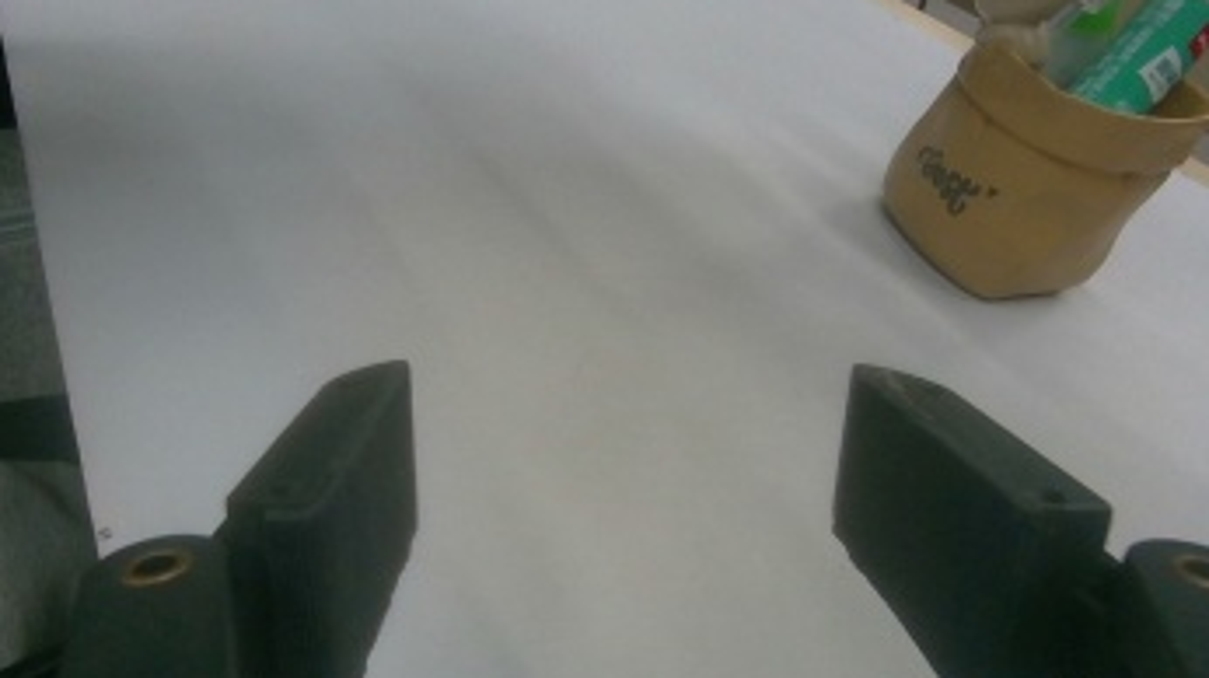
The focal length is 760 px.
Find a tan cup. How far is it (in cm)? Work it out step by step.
Position in the image: (1025, 169)
Opposite edges: (951, 85), (1124, 223)
Size in the image = sqrt((1124 - 951)^2 + (223 - 85)^2) = 221 px
Real size ≈ 7.4 cm
Depth = focal length * real size / size in the image = 760 * 7.4 / 221 = 25.4 cm
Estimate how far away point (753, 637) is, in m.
0.174
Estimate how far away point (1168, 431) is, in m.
0.247
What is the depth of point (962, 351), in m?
0.260
